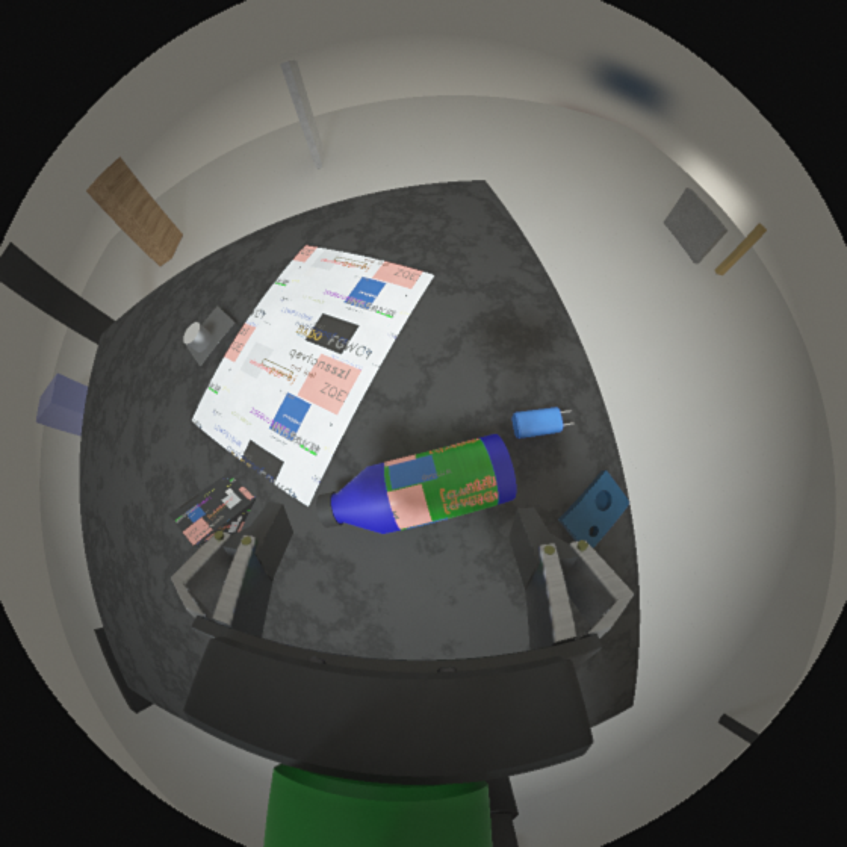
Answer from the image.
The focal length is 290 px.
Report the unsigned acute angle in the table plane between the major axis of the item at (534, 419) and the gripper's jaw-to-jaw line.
7°
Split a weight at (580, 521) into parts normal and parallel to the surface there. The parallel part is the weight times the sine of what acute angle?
0°
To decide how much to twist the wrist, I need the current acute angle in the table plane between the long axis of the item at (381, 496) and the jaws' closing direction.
14°
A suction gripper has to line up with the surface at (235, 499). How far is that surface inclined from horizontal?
48°
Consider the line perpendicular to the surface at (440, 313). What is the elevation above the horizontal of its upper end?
90°
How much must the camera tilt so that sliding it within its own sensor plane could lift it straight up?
76°
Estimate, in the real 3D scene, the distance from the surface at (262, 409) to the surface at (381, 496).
19 cm
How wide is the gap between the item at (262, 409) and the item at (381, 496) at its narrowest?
3 cm
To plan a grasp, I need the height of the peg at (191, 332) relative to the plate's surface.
3 cm
